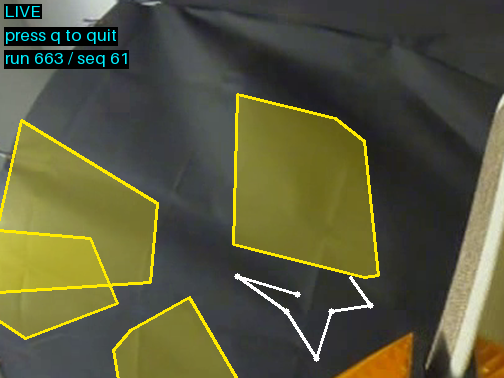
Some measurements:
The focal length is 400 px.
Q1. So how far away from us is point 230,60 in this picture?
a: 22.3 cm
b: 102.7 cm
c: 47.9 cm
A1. b: 102.7 cm

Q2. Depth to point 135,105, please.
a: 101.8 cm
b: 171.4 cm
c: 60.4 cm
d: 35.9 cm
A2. a: 101.8 cm

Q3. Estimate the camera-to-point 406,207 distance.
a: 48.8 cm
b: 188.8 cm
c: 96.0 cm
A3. c: 96.0 cm

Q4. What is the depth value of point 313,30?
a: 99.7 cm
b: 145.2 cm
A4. a: 99.7 cm

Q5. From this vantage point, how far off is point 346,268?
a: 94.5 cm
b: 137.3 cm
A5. a: 94.5 cm

